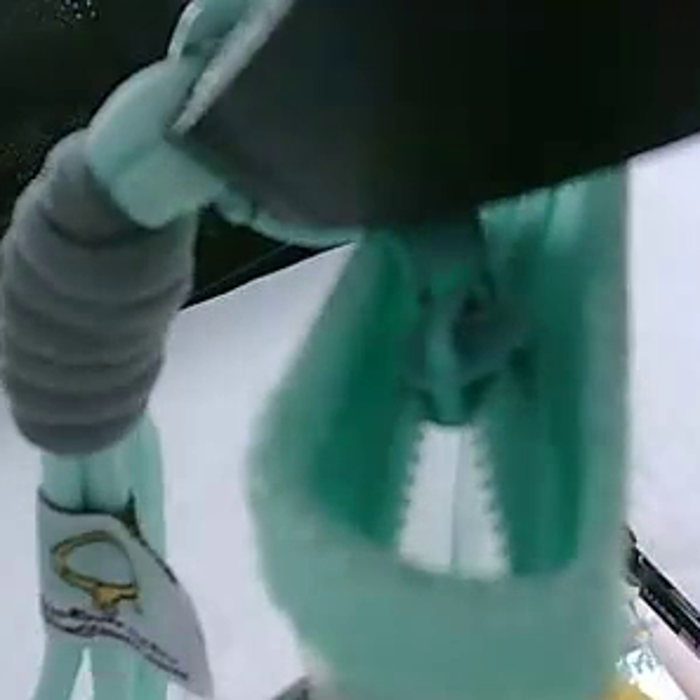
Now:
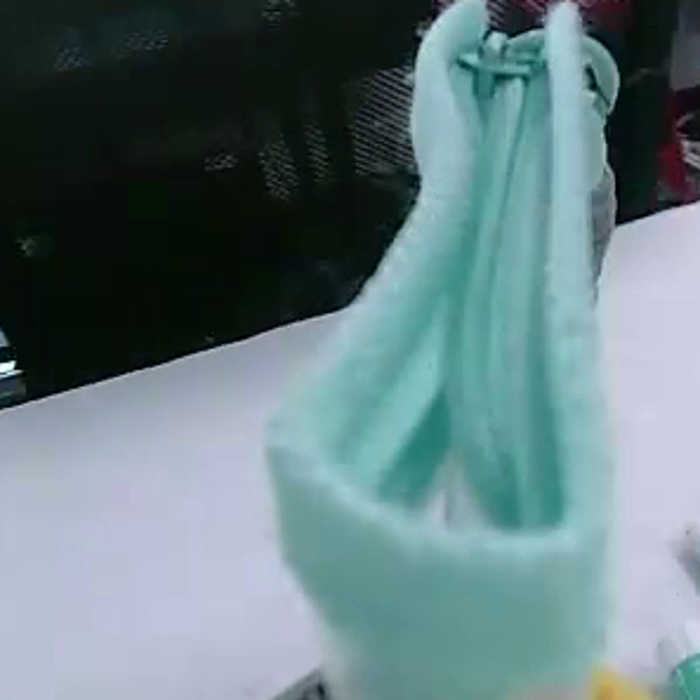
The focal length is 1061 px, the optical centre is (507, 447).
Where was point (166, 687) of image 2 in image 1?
out of view
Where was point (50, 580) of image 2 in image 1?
out of view
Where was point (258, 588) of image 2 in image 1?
hidden
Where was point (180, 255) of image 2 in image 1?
out of view
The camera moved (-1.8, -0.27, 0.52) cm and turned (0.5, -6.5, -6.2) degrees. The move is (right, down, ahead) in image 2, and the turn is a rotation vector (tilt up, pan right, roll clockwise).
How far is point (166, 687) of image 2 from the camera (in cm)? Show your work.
Same point in image 1: out of view, so can't triangulate
Depth by eye ≈ 33.8 cm
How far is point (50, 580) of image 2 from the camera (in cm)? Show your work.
Same point in image 1: out of view, so can't triangulate
Depth by eye ≈ 38.5 cm
